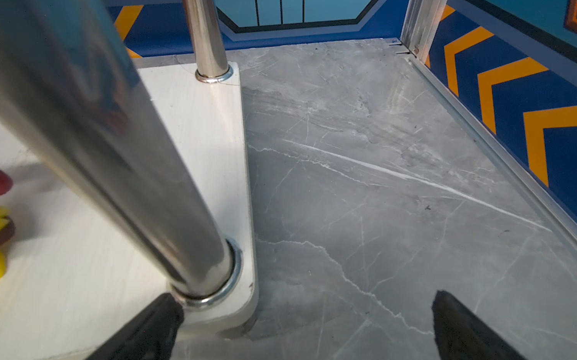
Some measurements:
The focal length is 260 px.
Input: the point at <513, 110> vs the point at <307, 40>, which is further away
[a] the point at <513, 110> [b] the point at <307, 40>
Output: [b]
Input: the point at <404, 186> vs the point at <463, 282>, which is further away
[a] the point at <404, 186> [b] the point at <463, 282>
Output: [a]
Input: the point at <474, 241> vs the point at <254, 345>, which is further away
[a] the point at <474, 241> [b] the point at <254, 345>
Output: [a]
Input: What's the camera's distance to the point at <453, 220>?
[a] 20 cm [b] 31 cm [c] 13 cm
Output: [a]
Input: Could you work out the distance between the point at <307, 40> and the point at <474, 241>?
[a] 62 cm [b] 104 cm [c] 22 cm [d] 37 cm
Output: [d]
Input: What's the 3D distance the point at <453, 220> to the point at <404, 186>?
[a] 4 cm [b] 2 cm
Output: [a]
